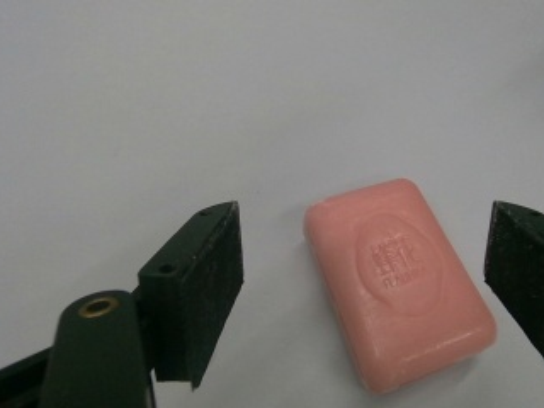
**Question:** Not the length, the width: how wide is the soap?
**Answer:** 5 centimetres

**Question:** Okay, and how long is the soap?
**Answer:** 8 centimetres

